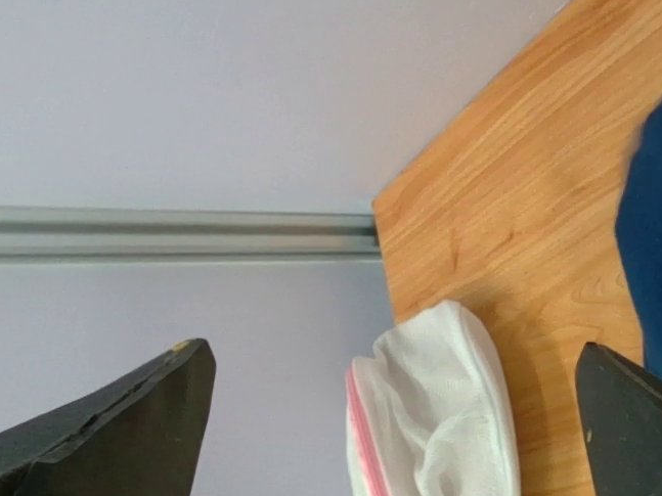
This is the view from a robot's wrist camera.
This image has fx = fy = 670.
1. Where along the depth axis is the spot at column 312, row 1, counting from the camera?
31.7 centimetres
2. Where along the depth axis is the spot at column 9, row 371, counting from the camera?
46.7 centimetres
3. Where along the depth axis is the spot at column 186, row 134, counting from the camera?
41.5 centimetres
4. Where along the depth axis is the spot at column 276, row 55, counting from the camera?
35.3 centimetres
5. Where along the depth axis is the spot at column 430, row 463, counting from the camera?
35.3 centimetres
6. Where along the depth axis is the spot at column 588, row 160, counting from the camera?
32.4 centimetres
